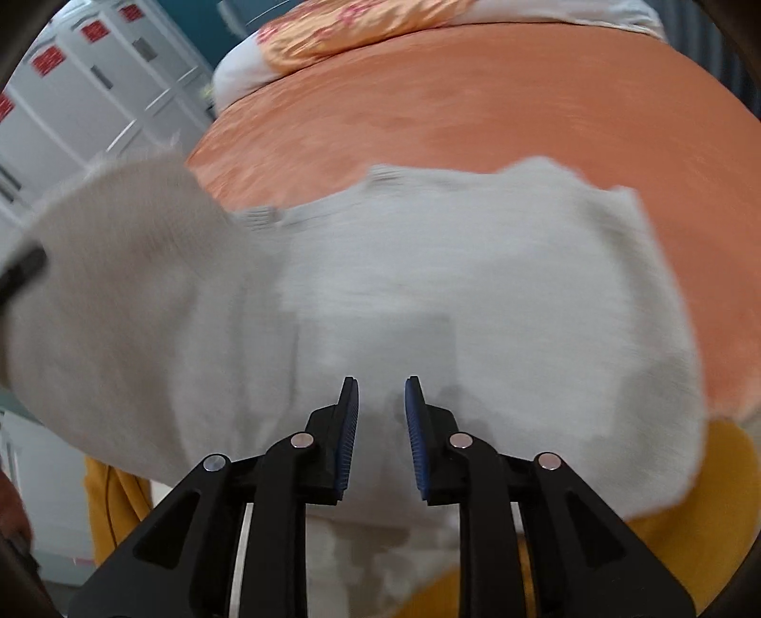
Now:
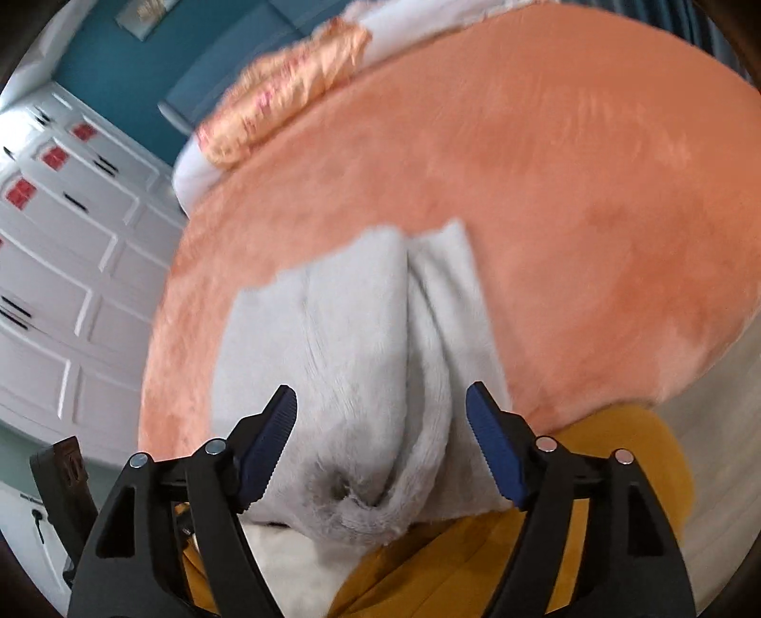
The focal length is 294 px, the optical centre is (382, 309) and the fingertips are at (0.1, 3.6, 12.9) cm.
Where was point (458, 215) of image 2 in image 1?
[627, 184]
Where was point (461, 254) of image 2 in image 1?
[643, 225]
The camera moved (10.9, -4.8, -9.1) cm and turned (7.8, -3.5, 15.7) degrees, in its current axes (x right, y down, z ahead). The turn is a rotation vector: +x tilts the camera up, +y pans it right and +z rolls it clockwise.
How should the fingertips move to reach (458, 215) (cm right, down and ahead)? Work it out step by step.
Match in image 1: (627, 184)
Lens distortion: too large to triangulate
Estimated depth ≈ 27.1 cm
Right of the camera ≈ 7.5 cm
Down from the camera ≈ -9.2 cm
From the fingertips = (right, down, depth) - fingertips = (7.5, -9.2, 27.1) - (0.1, 3.6, 12.9) = (7.4, -12.8, 14.2) cm
Between the fingers? no
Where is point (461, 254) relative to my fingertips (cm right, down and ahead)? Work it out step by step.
Match in image 1: (643, 225)
Lens distortion: too large to triangulate
Estimated depth ≈ 22.5 cm
Right of the camera ≈ 6.3 cm
Down from the camera ≈ -4.4 cm
From the fingertips = (right, down, depth) - fingertips = (6.3, -4.4, 22.5) - (0.1, 3.6, 12.9) = (6.2, -8.0, 9.6) cm
Between the fingers? no
